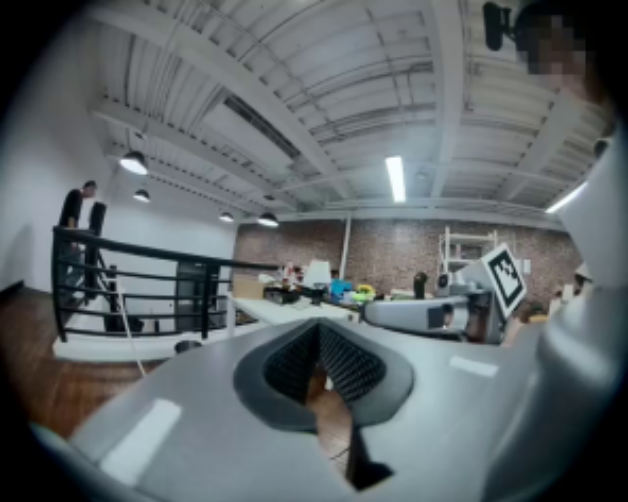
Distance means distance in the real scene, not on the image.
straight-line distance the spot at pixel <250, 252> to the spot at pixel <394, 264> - 548 centimetres.
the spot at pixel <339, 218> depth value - 409 centimetres.
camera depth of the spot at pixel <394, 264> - 314 centimetres.
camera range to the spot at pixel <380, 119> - 152 centimetres.
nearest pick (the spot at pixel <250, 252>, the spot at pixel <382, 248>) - The spot at pixel <382, 248>.
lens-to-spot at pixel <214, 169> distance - 322 centimetres.
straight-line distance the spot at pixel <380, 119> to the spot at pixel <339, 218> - 274 centimetres.
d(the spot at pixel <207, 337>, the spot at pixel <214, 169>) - 392 centimetres.
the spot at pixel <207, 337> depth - 126 centimetres.
